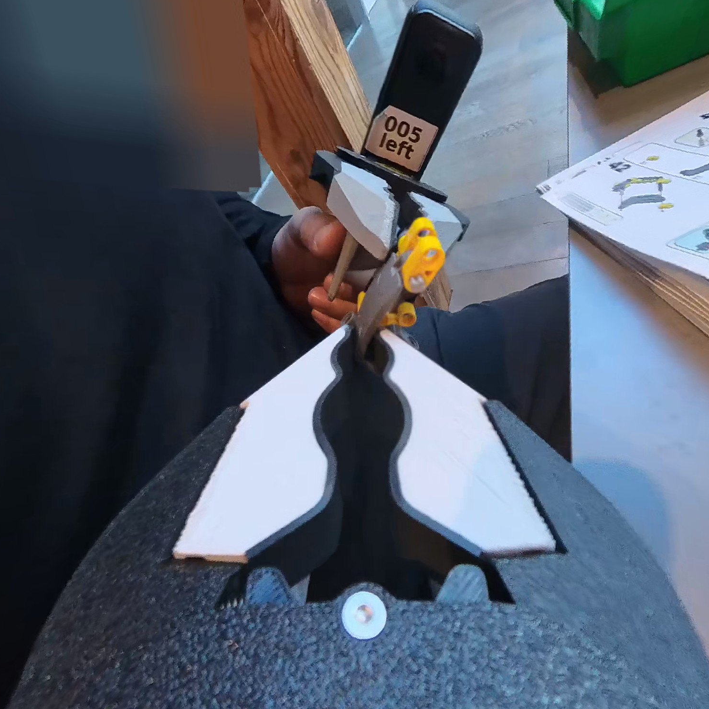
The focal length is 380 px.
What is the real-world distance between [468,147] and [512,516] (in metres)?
1.814

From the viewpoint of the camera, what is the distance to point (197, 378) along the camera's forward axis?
205 mm

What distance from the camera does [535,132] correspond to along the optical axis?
1.439 metres

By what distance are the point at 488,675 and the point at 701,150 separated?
273 millimetres

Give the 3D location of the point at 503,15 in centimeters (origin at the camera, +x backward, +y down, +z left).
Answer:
(-217.6, -185.4, -83.1)

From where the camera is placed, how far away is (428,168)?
1.658 m

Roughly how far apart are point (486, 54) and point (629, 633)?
101.73 inches

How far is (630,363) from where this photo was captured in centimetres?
16.6

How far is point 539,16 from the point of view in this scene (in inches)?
77.44

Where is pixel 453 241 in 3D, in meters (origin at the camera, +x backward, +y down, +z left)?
(-0.170, -0.049, -0.044)

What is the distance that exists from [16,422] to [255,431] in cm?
12.1

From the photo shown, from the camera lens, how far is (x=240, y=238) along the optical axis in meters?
0.283

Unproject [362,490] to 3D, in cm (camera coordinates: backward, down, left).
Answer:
(-20.5, 7.5, -0.5)

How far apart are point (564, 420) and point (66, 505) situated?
337mm

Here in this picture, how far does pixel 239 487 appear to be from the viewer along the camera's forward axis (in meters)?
0.074

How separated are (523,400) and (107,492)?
11.81 inches

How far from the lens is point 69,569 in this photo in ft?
0.495

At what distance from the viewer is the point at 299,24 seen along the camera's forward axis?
2.000 feet
